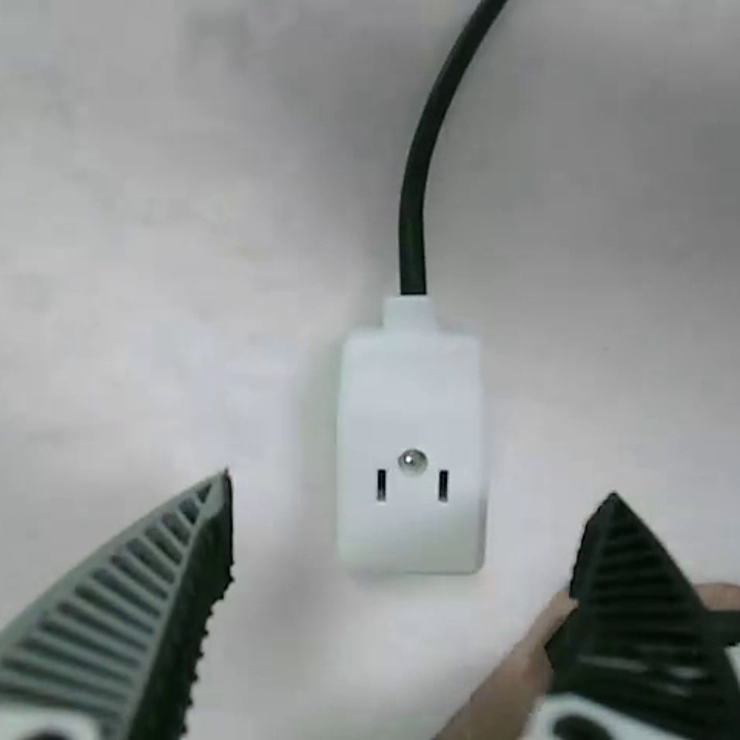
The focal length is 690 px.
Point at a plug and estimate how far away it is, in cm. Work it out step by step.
Position in the image: (412, 412)
Edge pixels: (338, 433), (484, 435)
Size in pixels = √((484 − 338)² + (435 − 433)²) = 146 px
Actual size ≈ 3.2 cm
Distance = focal length × actual size ÷ size in pixels = 690 × 3.2 ÷ 146 = 15.1 cm
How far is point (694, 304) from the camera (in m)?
0.150
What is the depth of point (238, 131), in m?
0.153
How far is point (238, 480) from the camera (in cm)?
17.6
